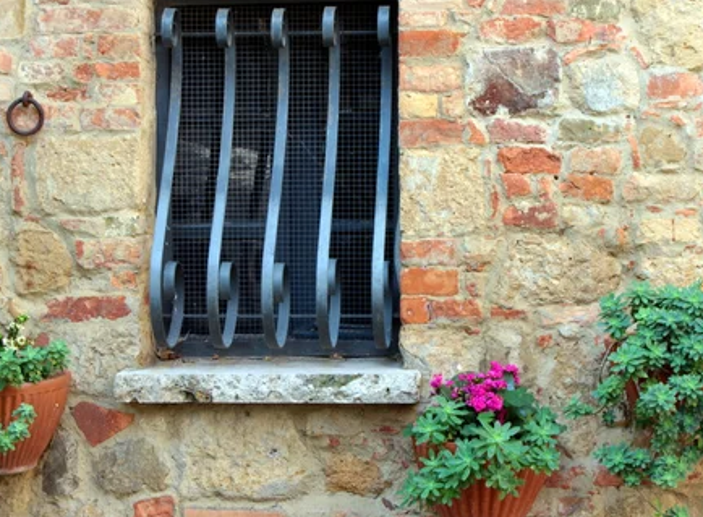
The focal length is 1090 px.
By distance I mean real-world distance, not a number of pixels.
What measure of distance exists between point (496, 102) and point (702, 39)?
62 centimetres

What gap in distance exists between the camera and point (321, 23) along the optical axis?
11.3 feet

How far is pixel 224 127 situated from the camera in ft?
11.3

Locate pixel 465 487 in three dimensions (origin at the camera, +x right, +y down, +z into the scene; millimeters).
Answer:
(300, 599, 2859)

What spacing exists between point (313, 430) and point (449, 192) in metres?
0.81

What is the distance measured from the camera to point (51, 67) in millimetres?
3304

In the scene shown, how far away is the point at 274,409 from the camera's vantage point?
325 cm

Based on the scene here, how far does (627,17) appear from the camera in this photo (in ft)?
10.4

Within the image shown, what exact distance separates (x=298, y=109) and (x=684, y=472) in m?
1.60

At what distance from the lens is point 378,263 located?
10.7 feet

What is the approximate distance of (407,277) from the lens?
10.5 feet

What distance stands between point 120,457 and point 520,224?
1387mm

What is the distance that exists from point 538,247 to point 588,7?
71cm

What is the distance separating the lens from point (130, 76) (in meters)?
3.30

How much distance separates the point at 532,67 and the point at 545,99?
0.34 ft

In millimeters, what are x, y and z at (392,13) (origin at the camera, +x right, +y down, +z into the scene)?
(130, -769, 3416)

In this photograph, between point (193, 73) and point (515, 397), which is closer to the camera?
point (515, 397)

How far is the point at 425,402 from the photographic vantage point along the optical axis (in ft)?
10.5

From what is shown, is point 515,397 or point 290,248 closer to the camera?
point 515,397

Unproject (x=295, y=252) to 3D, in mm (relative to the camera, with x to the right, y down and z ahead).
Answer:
(-178, -21, 3466)
